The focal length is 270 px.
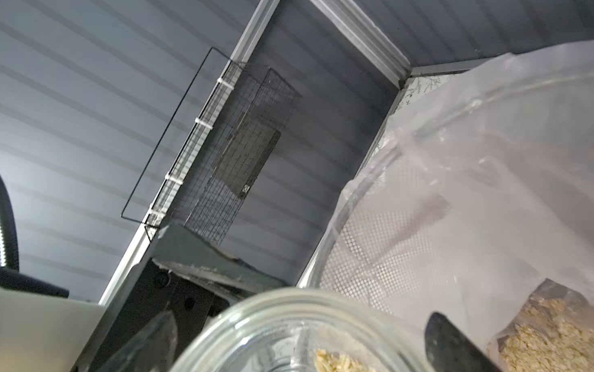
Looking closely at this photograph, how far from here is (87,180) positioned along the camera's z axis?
0.524 meters

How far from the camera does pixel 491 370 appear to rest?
2.69 inches

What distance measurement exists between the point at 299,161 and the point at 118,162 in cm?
37.8

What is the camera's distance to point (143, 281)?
14.0cm

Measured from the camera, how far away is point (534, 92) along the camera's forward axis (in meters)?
0.127

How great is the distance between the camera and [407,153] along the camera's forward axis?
0.617 feet

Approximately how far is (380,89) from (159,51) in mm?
523

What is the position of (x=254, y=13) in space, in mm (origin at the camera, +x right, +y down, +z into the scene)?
(-87, -333, 550)

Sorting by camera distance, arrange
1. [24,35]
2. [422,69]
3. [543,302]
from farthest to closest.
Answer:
[422,69] → [24,35] → [543,302]

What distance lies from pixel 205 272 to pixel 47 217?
1.862 ft

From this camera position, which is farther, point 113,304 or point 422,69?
point 422,69

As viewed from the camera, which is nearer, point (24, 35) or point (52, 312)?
point (52, 312)

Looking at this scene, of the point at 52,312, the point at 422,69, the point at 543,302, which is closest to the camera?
the point at 52,312

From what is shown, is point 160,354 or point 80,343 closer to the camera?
point 160,354

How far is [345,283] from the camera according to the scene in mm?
215

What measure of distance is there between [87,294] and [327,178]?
57.3 centimetres

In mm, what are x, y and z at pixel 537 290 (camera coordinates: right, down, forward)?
(276, 111, 309)

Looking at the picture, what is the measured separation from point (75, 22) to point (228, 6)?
264 millimetres

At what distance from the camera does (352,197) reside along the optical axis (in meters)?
0.220

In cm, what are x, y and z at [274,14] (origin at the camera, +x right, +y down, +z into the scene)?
(-4.7, -34.5, 57.4)

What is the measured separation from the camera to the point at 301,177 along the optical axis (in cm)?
69.0

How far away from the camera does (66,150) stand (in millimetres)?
501

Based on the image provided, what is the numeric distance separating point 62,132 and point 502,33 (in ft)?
2.573
